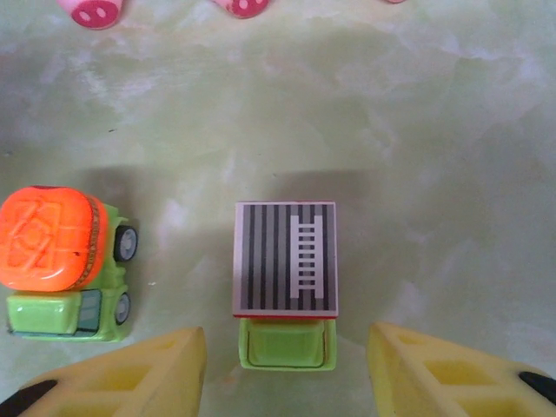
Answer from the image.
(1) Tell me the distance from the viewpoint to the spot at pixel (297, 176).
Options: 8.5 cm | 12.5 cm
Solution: 12.5 cm
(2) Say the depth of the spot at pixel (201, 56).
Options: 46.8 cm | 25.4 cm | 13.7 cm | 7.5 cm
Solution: 13.7 cm
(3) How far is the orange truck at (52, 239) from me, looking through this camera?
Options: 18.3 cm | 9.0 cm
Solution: 9.0 cm
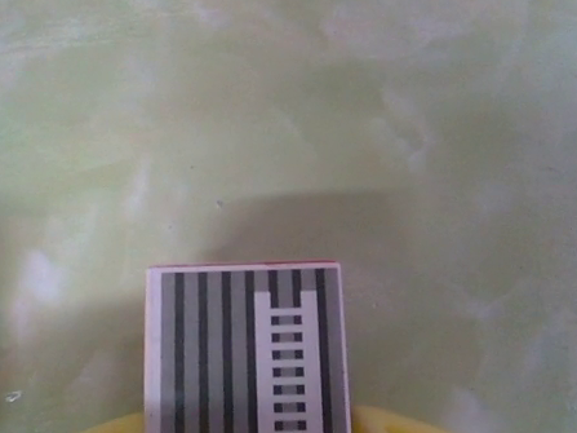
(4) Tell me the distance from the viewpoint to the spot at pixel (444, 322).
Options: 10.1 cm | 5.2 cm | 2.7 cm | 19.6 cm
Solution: 10.1 cm
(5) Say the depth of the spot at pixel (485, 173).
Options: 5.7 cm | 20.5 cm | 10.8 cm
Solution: 10.8 cm
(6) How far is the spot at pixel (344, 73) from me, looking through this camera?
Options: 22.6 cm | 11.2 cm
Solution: 11.2 cm
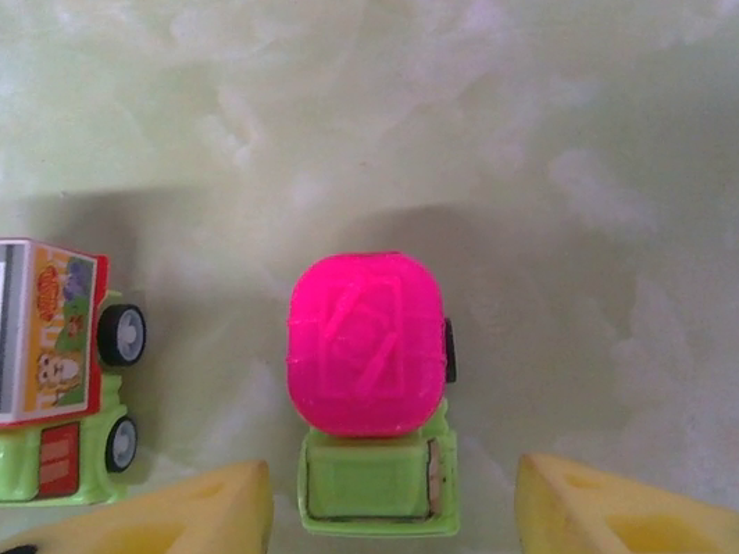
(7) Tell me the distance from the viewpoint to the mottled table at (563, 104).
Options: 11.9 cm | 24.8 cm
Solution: 11.9 cm
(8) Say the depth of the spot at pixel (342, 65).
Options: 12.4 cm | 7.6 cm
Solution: 12.4 cm
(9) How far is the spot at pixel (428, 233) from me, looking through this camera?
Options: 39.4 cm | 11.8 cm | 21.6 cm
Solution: 11.8 cm
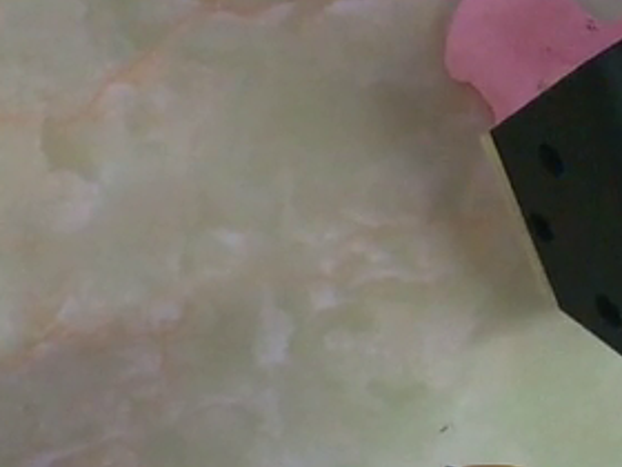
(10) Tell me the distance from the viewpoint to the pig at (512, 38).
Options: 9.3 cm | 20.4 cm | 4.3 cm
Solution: 20.4 cm
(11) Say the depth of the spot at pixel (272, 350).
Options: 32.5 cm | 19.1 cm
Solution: 19.1 cm
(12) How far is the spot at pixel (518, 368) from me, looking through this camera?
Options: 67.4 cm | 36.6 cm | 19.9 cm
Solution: 19.9 cm
